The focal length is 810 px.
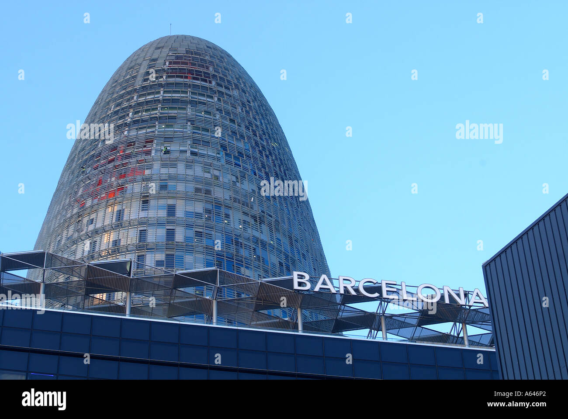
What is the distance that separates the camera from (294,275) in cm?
7556

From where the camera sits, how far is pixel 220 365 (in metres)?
67.9

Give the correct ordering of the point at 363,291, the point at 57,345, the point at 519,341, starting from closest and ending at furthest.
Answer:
the point at 519,341 < the point at 57,345 < the point at 363,291

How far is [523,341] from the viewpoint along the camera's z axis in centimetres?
4581

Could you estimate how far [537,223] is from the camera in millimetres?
46719

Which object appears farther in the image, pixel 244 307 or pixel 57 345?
pixel 244 307

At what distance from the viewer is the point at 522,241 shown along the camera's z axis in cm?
4759

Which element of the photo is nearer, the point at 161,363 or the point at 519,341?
the point at 519,341

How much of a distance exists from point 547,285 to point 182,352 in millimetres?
33143

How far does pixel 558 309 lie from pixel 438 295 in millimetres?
33363

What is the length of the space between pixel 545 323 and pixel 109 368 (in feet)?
117

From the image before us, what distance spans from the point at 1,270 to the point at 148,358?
17.6 m

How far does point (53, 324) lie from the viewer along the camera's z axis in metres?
65.5

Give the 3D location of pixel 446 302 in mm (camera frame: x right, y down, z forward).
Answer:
(15469, 8845, 77250)

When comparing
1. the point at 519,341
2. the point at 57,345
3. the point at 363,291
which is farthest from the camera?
the point at 363,291

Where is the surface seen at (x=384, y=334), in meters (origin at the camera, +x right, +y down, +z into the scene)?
(9.27, 11.51, 75.12)

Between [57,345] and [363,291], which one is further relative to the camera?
[363,291]

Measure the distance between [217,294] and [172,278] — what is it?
4.65 meters

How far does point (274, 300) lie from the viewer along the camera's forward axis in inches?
3031

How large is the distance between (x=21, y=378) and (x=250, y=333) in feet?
62.4

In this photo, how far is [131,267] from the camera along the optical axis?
76.0 m

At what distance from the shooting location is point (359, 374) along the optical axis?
70.1m
